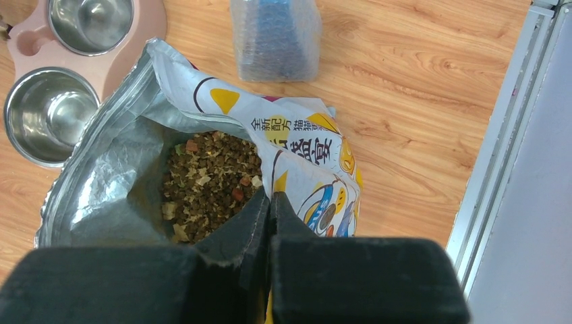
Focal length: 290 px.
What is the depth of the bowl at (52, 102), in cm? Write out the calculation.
Physical span ≈ 13.1 cm
Opposite edges: (22, 154), (70, 71)
Span in the image = √((70 − 22)² + (154 − 71)²) = 96 px
Distance from the camera = focal length × physical span / span in the image = 290 × 13.1 / 96 = 39.6 cm
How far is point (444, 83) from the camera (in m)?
0.42
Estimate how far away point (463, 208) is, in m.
0.43
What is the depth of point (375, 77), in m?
0.42
